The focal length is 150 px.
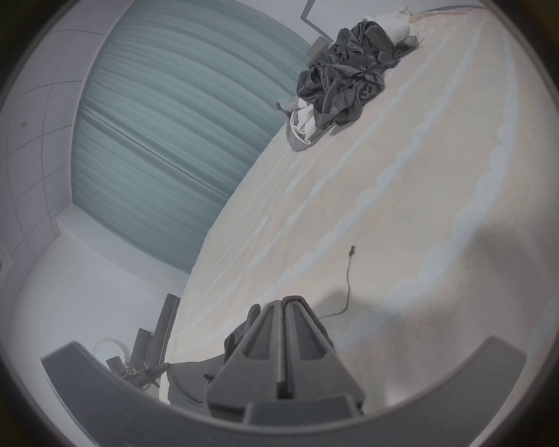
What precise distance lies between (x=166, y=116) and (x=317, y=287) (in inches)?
71.19

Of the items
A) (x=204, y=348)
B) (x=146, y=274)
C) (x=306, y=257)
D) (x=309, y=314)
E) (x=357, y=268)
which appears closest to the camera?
(x=309, y=314)

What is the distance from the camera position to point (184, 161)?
1347 millimetres

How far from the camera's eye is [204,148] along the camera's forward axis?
1.314m

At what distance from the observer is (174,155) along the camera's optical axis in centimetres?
128.6

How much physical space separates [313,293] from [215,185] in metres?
1.678

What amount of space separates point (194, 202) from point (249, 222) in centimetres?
156.9

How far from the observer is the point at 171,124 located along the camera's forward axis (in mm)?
1101

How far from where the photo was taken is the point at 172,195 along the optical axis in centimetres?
152.8

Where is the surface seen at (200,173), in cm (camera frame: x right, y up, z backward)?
(-83.8, 53.5, -145.4)

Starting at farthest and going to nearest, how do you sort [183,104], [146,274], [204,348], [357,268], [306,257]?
[146,274], [183,104], [204,348], [306,257], [357,268]

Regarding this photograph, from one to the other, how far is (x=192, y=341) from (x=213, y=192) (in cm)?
152.4

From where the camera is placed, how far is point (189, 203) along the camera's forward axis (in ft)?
5.324

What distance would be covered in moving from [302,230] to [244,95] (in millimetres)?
1512

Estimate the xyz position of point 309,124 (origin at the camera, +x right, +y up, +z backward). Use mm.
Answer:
(59, 194, -260)

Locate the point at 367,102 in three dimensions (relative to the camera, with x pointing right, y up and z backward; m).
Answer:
(0.150, 0.207, -0.192)

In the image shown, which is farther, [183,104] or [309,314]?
[183,104]

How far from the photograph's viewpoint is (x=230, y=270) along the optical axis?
0.327 m

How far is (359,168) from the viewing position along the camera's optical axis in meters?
0.148

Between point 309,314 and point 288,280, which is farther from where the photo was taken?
point 288,280

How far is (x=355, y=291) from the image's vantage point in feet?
0.308

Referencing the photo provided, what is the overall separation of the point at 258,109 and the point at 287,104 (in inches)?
47.50

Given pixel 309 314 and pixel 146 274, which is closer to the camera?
pixel 309 314
